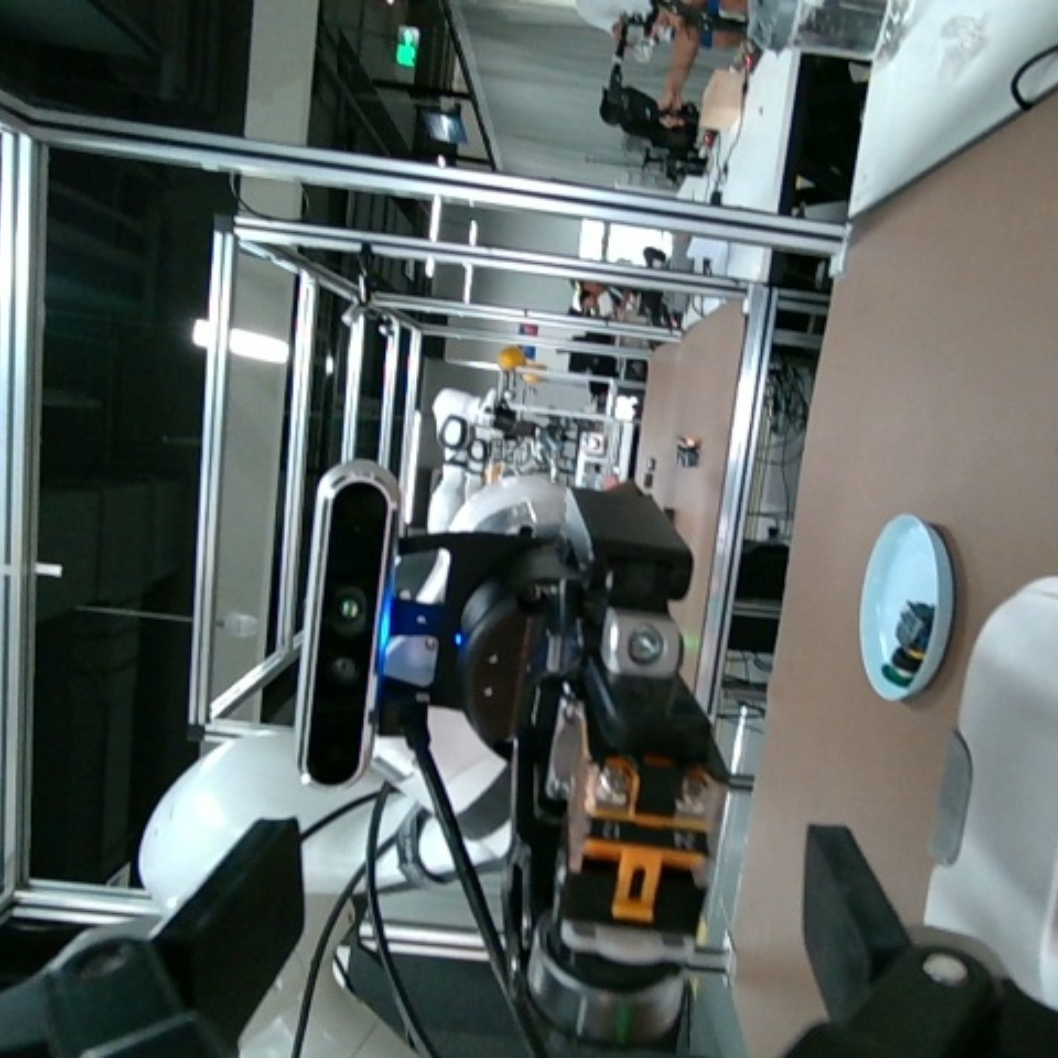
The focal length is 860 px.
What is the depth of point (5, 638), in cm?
125.4
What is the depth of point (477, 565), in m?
0.350
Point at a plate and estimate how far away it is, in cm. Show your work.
Pixel: (907, 596)
Endpoints: (907, 516), (907, 697)
Span in pixels = 697 − 516 = 181 px
Real span ≈ 17.9 cm
Distance from the camera = focal length × real span ÷ span in pixels = 860 × 17.9 ÷ 181 = 85.0 cm
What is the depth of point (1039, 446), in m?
0.665
